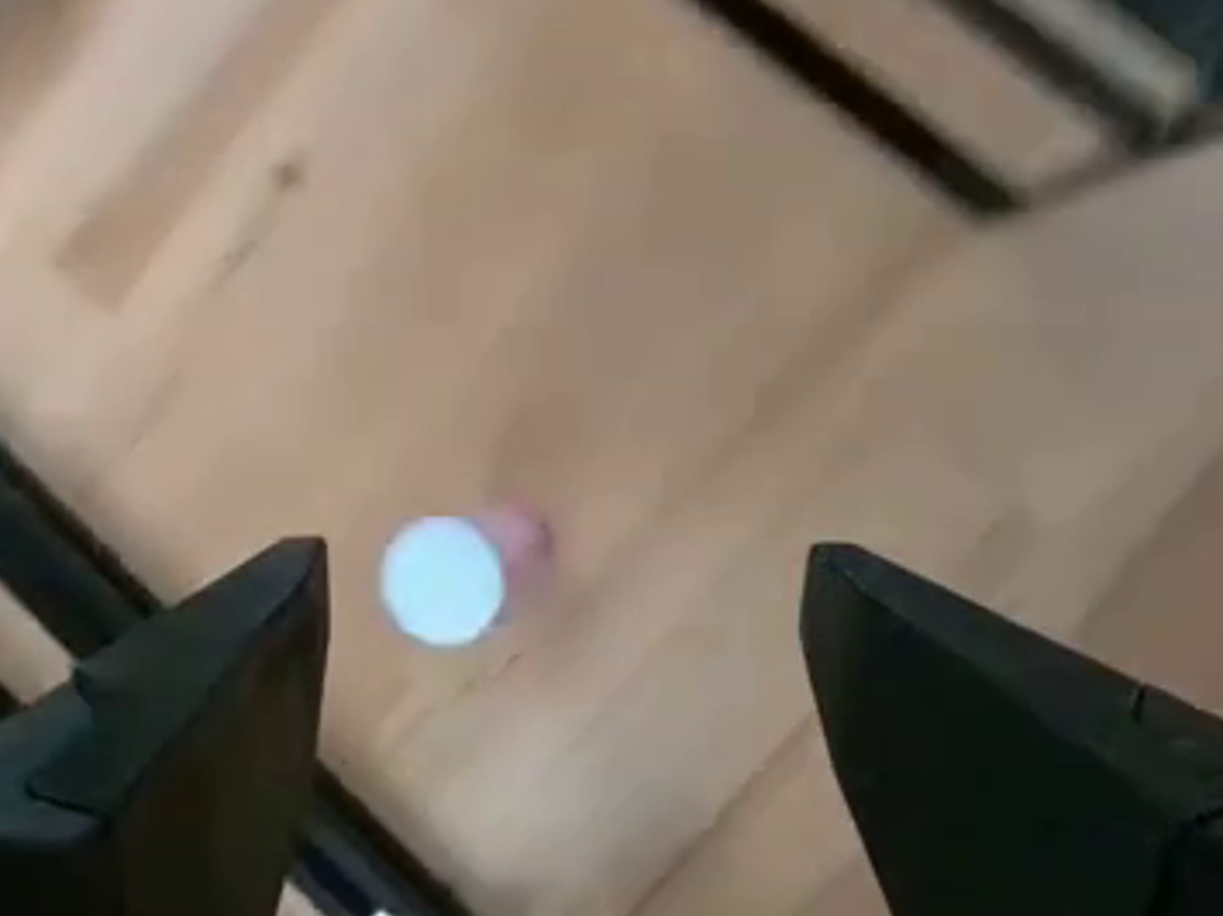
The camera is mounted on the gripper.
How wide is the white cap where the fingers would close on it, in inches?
It measures about 1.1 inches.

